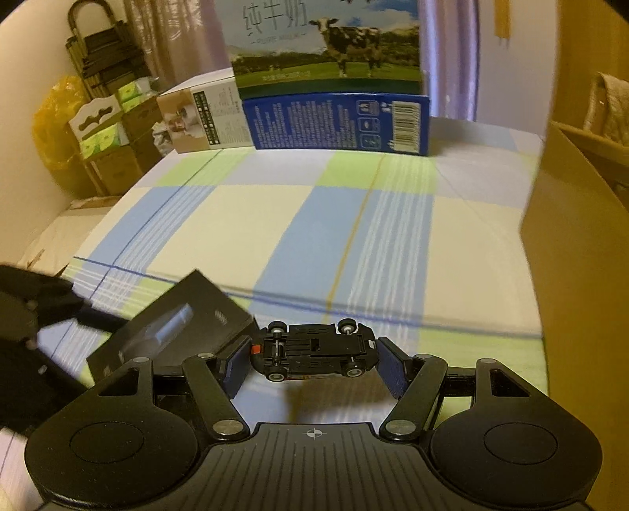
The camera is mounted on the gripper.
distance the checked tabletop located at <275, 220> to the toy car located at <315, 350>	21.3 cm.
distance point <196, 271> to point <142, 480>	20.5 cm.
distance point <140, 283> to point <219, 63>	152.4 cm.
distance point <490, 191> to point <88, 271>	54.2 cm.
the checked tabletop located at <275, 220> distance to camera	32.3 cm.
